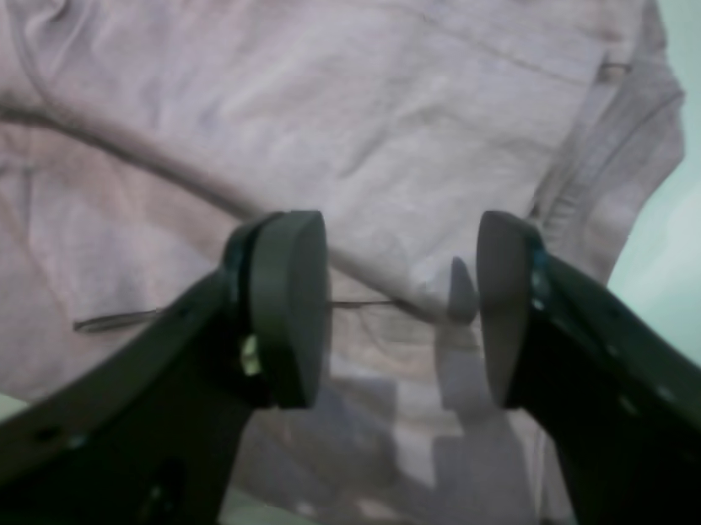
> I'd like the distance from the camera to the surface at [346, 70].
The camera is 15.8 cm from the surface at [346, 70].
> For this image, determine the depth of the surface at [341, 88].
15.7 cm, roughly.
> What's the camera's distance to the surface at [394, 79]?
About 15.7 cm from the camera.
> How far does the surface at [438, 474] lie from the point of view of this shot?
Looks like 14.7 cm.
> From where this photo was taken, how far away is the surface at [270, 104]?
It's 15.3 cm away.
